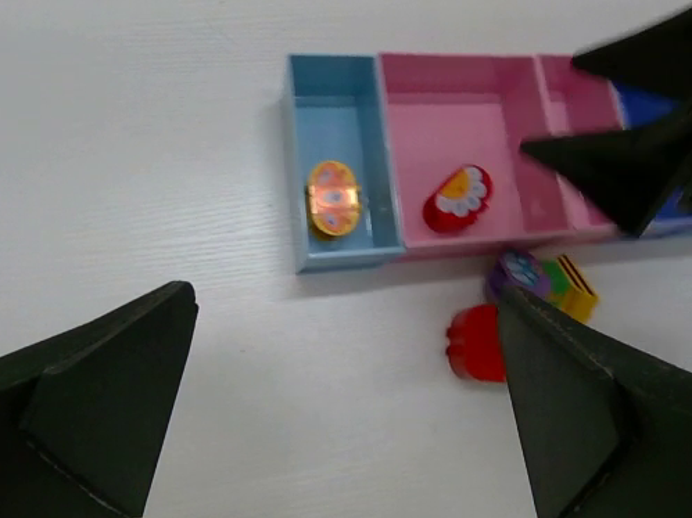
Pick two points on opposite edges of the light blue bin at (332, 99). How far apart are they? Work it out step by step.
Real size ≈ 8.1 cm
Opposite edges: (288, 165), (389, 155)
Size in pixels = √((389 - 288)² + (165 - 155)²) = 101 px
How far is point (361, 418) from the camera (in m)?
0.45
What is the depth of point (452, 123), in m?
0.53
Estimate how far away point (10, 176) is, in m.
0.43
